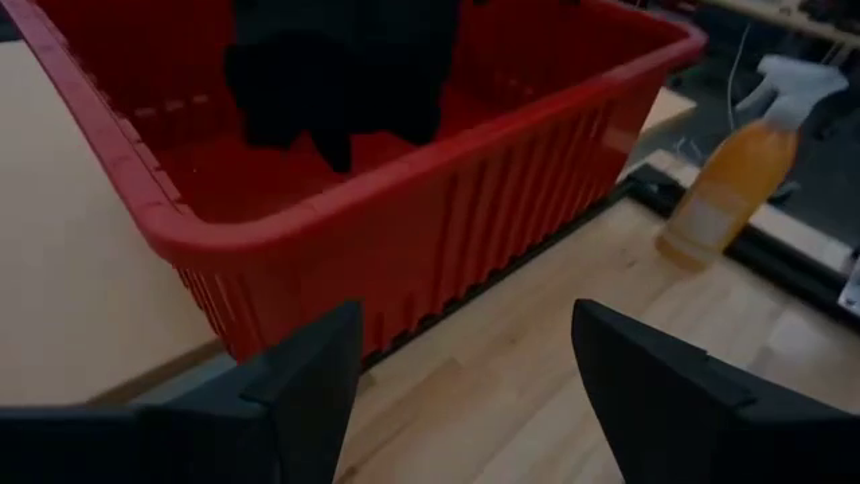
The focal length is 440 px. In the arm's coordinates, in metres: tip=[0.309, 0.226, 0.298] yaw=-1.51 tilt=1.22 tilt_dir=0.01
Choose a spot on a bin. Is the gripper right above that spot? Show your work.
Bin: at (405, 217)
Spot straight below the gripper: below the picture
Error right in the picture: about -0.017 m
Error up in the picture: about 0.149 m
Picture right, in the arm's axes = (cos(yaw), sin(yaw)) = (cos(-1.51), sin(-1.51)) = (0.061, -0.998)
Picture up, in the arm's axes = (-sin(yaw), cos(yaw)) = (0.998, 0.061)
Move = error right * picture right + error up * picture up = -0.017 * (0.061, -0.998) + 0.149 * (0.998, 0.061) = (0.148, 0.026) m
Target = tip + move = (0.309, 0.226) + (0.148, 0.026) = (0.457, 0.252) m
Distance to move = sqrt(0.148^2 + 0.026^2) = 0.150 m
Lined up (within 0.02 m)? 0.150 >= 0.02, so no
